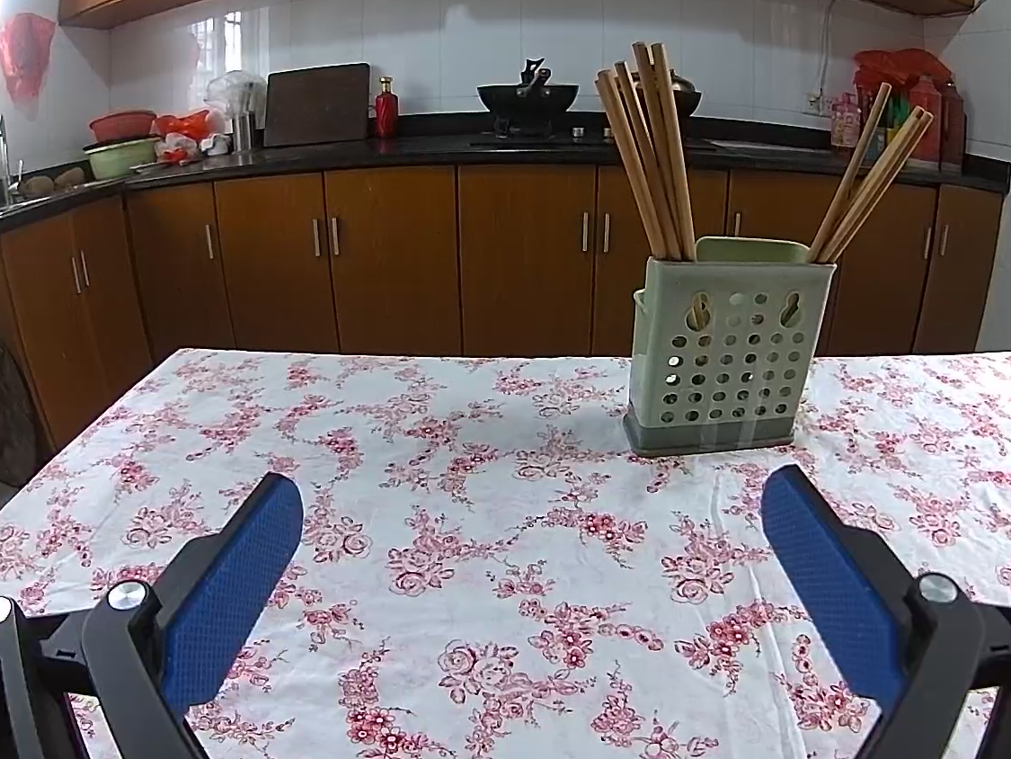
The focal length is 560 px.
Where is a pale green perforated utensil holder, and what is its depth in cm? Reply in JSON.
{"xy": [726, 325], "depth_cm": 33.0}
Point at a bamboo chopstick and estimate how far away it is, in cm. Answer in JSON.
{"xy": [607, 85], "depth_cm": 25.2}
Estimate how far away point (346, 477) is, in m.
0.33
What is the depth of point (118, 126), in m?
1.52
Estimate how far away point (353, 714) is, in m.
0.17
